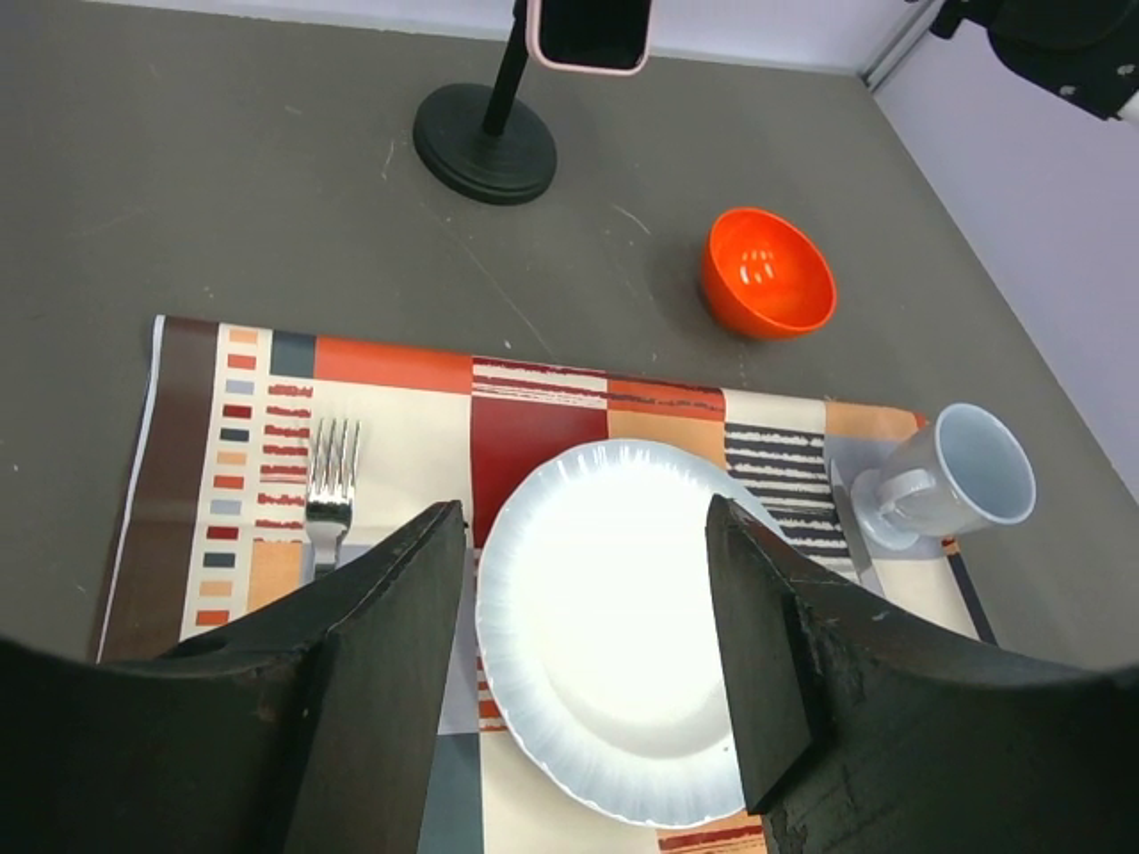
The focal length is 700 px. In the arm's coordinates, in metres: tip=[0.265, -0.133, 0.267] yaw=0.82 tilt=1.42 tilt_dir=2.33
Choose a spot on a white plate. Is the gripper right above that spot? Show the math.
White plate: at (614, 630)
Spot straight below the gripper: (403, 701)
Gap right in the picture: about 0.112 m
Gap up in the picture: about 0.044 m
Picture right, in the arm's axes = (cos(yaw), sin(yaw)) = (cos(0.82), sin(0.82)) = (0.682, 0.731)
Picture up, in the arm's axes = (-sin(yaw), cos(yaw)) = (-0.731, 0.682)
Move = gap right * picture right + gap up * picture up = 0.112 * (0.682, 0.731) + 0.044 * (-0.731, 0.682) = (0.044, 0.112) m
Target = tip + move = (0.265, -0.133) + (0.044, 0.112) = (0.309, -0.021) m
Length of the move = sqrt(0.044^2 + 0.112^2) = 0.120 m
Lined up (within 0.02 m)? 0.120 >= 0.02, so no
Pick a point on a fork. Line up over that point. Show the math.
Fork: at (333, 486)
Spot straight below the gripper: (403, 701)
Gap right in the picture: about -0.053 m
Gap up in the picture: about 0.107 m
Picture right, in the arm's axes = (cos(yaw), sin(yaw)) = (cos(0.82), sin(0.82)) = (0.682, 0.731)
Picture up, in the arm's axes = (-sin(yaw), cos(yaw)) = (-0.731, 0.682)
Move = gap right * picture right + gap up * picture up = -0.053 * (0.682, 0.731) + 0.107 * (-0.731, 0.682) = (-0.114, 0.034) m
Target = tip + move = (0.265, -0.133) + (-0.114, 0.034) = (0.151, -0.099) m
Length of the move = sqrt((-0.114)^2 + 0.034^2) = 0.119 m
Lined up to begin with (within 0.02 m)? 0.119 >= 0.02, so no
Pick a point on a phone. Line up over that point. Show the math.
Phone: at (591, 32)
Spot straight below the gripper: (403, 701)
Gap right in the picture: about 0.029 m
Gap up in the picture: about 0.310 m
Picture right, in the arm's axes = (cos(yaw), sin(yaw)) = (cos(0.82), sin(0.82)) = (0.682, 0.731)
Picture up, in the arm's axes = (-sin(yaw), cos(yaw)) = (-0.731, 0.682)
Move = gap right * picture right + gap up * picture up = 0.029 * (0.682, 0.731) + 0.310 * (-0.731, 0.682) = (-0.207, 0.233) m
Target = tip + move = (0.265, -0.133) + (-0.207, 0.233) = (0.058, 0.100) m
Length of the move = sqrt((-0.207)^2 + 0.233^2) = 0.312 m
Lined up to begin with (within 0.02 m)? 0.312 >= 0.02, so no
